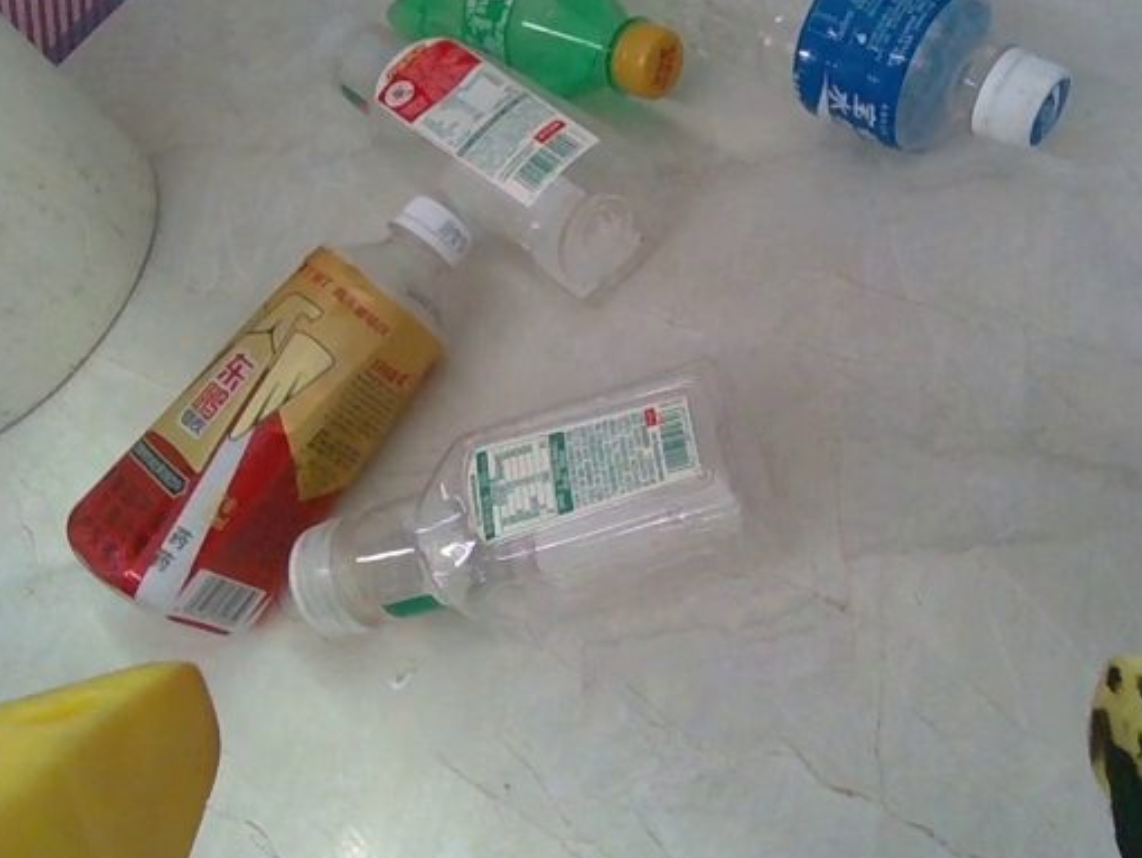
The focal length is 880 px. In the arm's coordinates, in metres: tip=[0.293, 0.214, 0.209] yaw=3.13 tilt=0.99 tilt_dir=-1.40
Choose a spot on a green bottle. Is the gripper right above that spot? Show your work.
Green bottle: pixel (545, 14)
Spot straight below the gripper: (826, 807)
Error right in the image ≈ -0.081 m
Error up in the image ≈ 0.302 m
Image right, in the arm's axes = (cos(yaw), sin(yaw)) = (cos(3.13), sin(3.13)) = (-1.000, 0.012)
Image up, in the arm's axes = (-sin(yaw), cos(yaw)) = (-0.012, -1.000)
Move = error right * image right + error up * image up = -0.081 * (-1.000, 0.012) + 0.302 * (-0.012, -1.000) = (0.077, -0.303) m
Goal = tip + move = (0.293, 0.214) + (0.077, -0.303) = (0.370, -0.089) m
Length of the move = sqrt(0.077^2 + (-0.303)^2) = 0.313 m
Lined up (within 0.02 m)? 0.313 >= 0.02, so no
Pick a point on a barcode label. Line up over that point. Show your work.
Barcode label: pixel (216, 601)
Spot straight below the gripper: (826, 807)
Error right in the image ≈ -0.205 m
Error up in the image ≈ 0.068 m
Image right, in the arm's axes = (cos(yaw), sin(yaw)) = (cos(3.13), sin(3.13)) = (-1.000, 0.012)
Image up, in the arm's axes = (-sin(yaw), cos(yaw)) = (-0.012, -1.000)
Move = error right * image right + error up * image up = -0.205 * (-1.000, 0.012) + 0.068 * (-0.012, -1.000) = (0.204, -0.070) m
Goal = tip + move = (0.293, 0.214) + (0.204, -0.070) = (0.497, 0.144) m
Length of the move = sqrt(0.204^2 + (-0.070)^2) = 0.216 m
Lined up before moving (within 0.02 m)? 0.216 >= 0.02, so no
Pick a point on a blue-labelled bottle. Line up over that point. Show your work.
Blue-labelled bottle: pixel (883, 45)
Spot straight below the gripper: (826, 807)
Error right in the image ≈ 0.050 m
Error up in the image ≈ 0.232 m
Image right, in the arm's axes = (cos(yaw), sin(yaw)) = (cos(3.13), sin(3.13)) = (-1.000, 0.012)
Image up, in the arm's axes = (-sin(yaw), cos(yaw)) = (-0.012, -1.000)
Move = error right * image right + error up * image up = 0.050 * (-1.000, 0.012) + 0.232 * (-0.012, -1.000) = (-0.053, -0.231) m
Goal = tip + move = (0.293, 0.214) + (-0.053, -0.231) = (0.240, -0.017) m
Length of the move = sqrt((-0.053)^2 + (-0.231)^2) = 0.237 m
Lined up before moving (within 0.02 m)? 0.237 >= 0.02, so no
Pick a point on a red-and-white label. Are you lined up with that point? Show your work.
Red-and-white label: pixel (440, 90)
Spot straight below the gripper: (826, 807)
Error right in the image ≈ -0.123 m
Error up in the image ≈ 0.265 m
Image right, in the arm's axes = (cos(yaw), sin(yaw)) = (cos(3.13), sin(3.13)) = (-1.000, 0.012)
Image up, in the arm's axes = (-sin(yaw), cos(yaw)) = (-0.012, -1.000)
Move = error right * image right + error up * image up = -0.123 * (-1.000, 0.012) + 0.265 * (-0.012, -1.000) = (0.120, -0.266) m
Goal = tip + move = (0.293, 0.214) + (0.120, -0.266) = (0.413, -0.052) m
Length of the move = sqrt(0.120^2 + (-0.266)^2) = 0.292 m
Lined up (within 0.02 m)? 0.292 >= 0.02, so no
